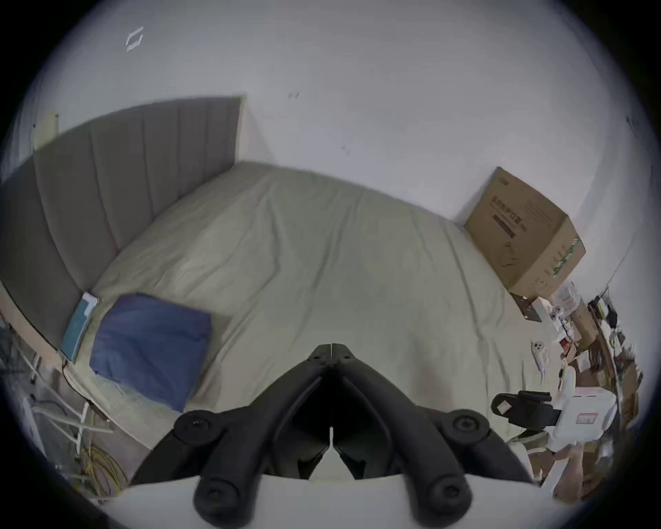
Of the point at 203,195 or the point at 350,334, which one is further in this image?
the point at 203,195

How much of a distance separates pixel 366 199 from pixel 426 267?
450 mm

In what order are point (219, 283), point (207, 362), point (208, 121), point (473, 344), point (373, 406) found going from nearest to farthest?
1. point (373, 406)
2. point (207, 362)
3. point (219, 283)
4. point (473, 344)
5. point (208, 121)

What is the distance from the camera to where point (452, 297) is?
525 mm

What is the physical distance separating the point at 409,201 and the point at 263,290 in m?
1.002

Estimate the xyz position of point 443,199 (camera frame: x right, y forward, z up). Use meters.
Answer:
(0.688, 1.027, 0.405)

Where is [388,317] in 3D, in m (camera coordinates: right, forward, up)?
(0.127, 0.412, -0.116)

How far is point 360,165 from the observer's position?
946 mm

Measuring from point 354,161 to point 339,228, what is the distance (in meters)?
0.542

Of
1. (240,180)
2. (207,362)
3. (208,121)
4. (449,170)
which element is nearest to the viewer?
(207,362)

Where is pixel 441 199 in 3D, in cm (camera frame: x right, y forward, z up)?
(67.1, 102.8, 40.3)

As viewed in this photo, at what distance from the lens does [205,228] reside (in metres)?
0.465

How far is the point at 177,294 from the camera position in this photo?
30.9 centimetres

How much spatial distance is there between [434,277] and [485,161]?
0.916 meters

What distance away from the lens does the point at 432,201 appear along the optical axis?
1.048 meters

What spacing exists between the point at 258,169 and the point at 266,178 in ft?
0.494

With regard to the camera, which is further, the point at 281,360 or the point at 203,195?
the point at 203,195

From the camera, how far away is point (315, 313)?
1.228ft

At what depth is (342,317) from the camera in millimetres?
385

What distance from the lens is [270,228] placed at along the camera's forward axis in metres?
0.532

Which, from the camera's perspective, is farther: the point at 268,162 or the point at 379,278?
the point at 268,162

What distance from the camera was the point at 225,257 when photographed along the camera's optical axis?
1.358 feet

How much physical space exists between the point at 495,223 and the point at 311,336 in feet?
3.849
